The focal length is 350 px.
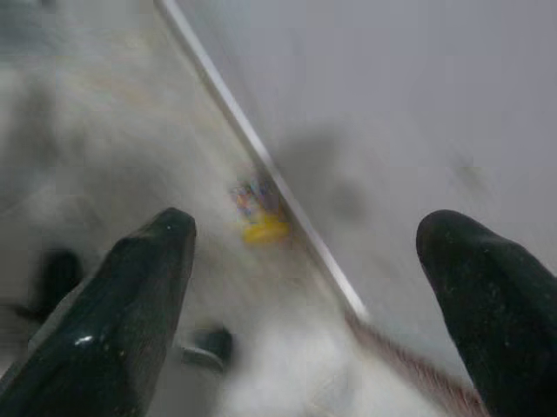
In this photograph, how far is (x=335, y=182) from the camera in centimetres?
37.0

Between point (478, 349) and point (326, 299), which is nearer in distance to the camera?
point (478, 349)

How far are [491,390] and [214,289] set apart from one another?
24.03 inches

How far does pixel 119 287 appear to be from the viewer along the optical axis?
6.2 centimetres

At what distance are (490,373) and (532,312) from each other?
1.8 cm

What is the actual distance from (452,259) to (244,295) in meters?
0.596

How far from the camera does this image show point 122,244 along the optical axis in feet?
0.247

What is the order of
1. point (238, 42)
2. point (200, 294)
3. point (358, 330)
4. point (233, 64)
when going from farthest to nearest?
point (200, 294), point (358, 330), point (233, 64), point (238, 42)

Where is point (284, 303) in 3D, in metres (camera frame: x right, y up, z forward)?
(0.012, -0.180, 0.655)

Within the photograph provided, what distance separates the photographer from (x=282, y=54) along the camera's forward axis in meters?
0.317

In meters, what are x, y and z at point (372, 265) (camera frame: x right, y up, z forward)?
(0.107, -0.067, 0.401)

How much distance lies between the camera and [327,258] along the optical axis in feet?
1.862

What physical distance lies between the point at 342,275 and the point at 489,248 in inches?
18.81

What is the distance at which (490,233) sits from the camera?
0.081m

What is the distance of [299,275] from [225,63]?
38.7 centimetres

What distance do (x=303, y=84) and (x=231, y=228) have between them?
0.398m

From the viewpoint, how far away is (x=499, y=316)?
0.220 ft

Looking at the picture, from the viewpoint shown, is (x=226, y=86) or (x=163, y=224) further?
(x=226, y=86)

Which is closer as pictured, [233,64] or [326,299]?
[233,64]

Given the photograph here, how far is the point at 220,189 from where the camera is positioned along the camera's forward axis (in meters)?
0.675

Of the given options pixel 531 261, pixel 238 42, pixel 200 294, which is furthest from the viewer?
pixel 200 294

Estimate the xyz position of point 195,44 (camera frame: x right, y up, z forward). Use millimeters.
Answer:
(-142, 280, 614)

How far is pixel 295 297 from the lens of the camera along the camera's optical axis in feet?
2.157
